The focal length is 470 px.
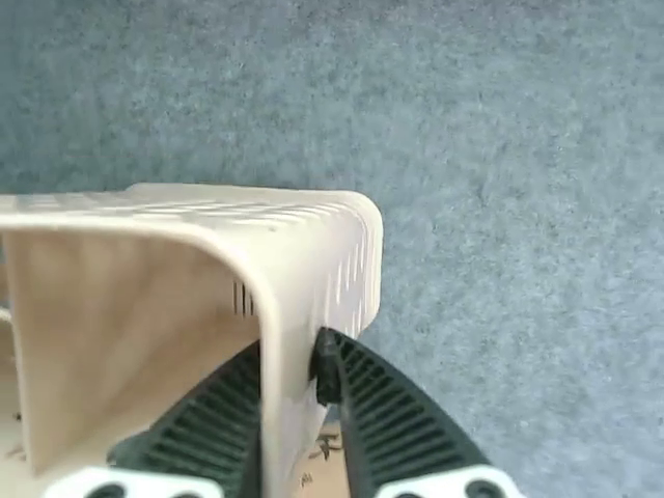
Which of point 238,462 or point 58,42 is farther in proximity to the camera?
point 58,42

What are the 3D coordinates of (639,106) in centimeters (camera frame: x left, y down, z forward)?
(-20.2, -8.9, 30.6)

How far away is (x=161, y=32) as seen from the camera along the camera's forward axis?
30.4cm

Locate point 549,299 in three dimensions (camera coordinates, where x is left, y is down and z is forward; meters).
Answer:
(-0.128, 0.032, 0.274)

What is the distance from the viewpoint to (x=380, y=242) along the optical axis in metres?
0.278

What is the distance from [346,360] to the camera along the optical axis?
113 millimetres

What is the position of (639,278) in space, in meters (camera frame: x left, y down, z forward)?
(-0.184, 0.021, 0.280)

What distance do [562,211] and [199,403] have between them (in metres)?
0.258

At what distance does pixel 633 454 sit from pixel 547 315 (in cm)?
8.9

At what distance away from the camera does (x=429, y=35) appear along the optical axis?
30.9 centimetres

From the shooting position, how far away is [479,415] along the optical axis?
26.2cm

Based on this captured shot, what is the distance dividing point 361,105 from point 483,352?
6.49 inches

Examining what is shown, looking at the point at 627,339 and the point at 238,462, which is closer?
the point at 238,462

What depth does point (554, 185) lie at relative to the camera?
289 millimetres

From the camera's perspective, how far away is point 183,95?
29.7 centimetres

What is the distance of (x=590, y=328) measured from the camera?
273mm

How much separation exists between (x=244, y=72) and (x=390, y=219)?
13.3 centimetres

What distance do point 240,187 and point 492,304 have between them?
0.162 metres

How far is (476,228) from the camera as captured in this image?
28.0 centimetres

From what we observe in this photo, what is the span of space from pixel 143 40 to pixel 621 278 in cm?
32.8

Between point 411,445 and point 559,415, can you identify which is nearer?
point 411,445
